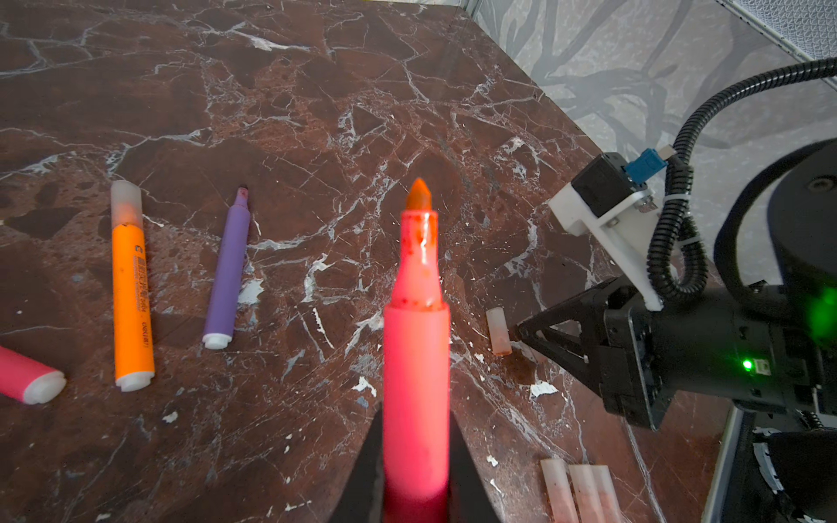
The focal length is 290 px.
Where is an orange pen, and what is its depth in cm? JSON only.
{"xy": [132, 311], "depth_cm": 17.0}
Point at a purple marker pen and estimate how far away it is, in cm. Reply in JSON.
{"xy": [219, 327], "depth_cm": 18.0}
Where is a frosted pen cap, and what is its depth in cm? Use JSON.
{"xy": [126, 195], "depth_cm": 20.1}
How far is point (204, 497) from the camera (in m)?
0.15
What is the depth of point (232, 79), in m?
0.30
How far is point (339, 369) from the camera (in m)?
0.20
